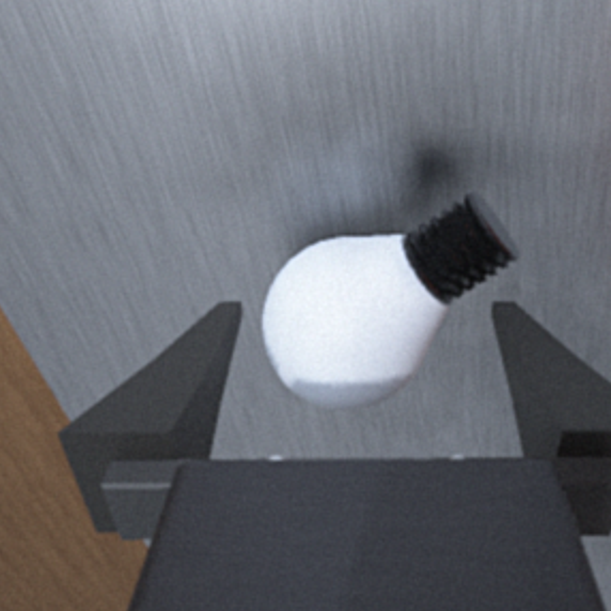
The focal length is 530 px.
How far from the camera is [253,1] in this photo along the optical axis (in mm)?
140

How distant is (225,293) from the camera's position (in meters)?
0.212

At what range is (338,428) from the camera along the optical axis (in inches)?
10.23

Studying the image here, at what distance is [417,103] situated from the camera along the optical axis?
154 millimetres

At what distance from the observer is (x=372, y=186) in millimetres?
175

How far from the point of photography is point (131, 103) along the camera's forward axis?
0.164 m

